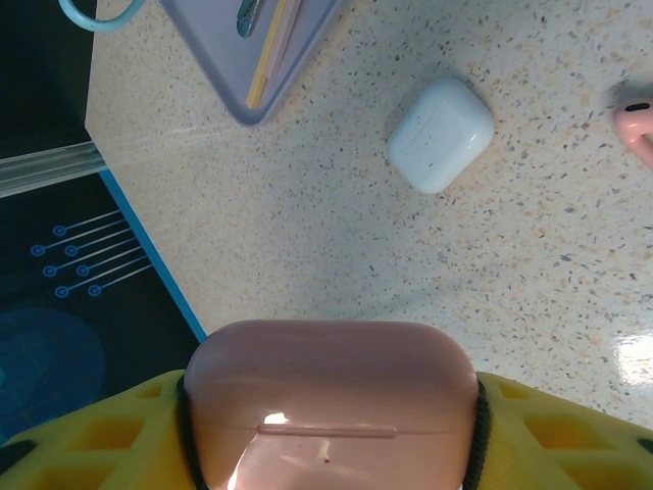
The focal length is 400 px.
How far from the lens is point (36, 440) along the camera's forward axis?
0.063m

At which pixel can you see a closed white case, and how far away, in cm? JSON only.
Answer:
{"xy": [442, 135], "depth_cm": 20.5}

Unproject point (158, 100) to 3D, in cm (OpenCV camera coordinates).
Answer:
(-18.4, -16.2, 43.2)

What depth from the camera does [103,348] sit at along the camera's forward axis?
1.972 ft

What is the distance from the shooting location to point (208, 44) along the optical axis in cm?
32.9

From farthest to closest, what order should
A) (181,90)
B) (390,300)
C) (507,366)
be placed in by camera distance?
(181,90) → (390,300) → (507,366)

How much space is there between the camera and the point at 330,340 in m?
0.074

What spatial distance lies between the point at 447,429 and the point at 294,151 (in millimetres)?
274

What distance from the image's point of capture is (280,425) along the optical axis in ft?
0.225

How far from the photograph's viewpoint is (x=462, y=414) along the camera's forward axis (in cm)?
7.0

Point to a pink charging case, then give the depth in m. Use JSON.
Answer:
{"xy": [330, 398], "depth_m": 0.068}

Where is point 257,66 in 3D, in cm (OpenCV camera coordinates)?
(-5.2, -13.4, 29.2)

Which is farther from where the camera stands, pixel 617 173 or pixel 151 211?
pixel 151 211

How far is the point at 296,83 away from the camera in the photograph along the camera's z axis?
286 millimetres

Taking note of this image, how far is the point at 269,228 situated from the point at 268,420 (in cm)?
31.9

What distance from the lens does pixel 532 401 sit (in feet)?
0.243

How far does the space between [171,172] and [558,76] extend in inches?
16.39

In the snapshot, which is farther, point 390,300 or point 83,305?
point 83,305

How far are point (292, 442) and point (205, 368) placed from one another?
2.0cm
